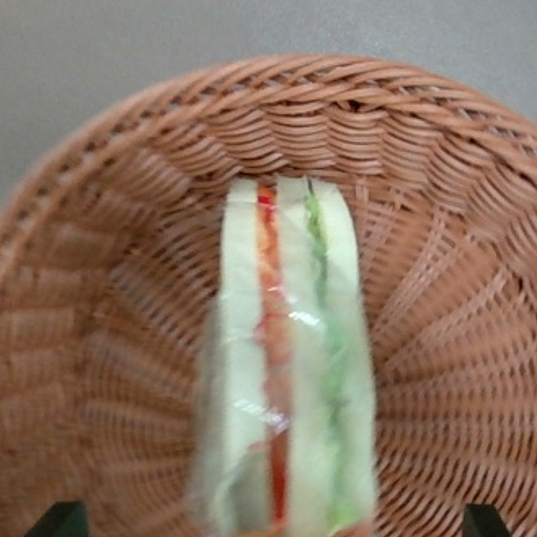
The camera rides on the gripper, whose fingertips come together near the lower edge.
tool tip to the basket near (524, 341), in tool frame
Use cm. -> Right by 10.0 centimeters; up by 1.9 centimeters; forward by 11.9 centimeters.
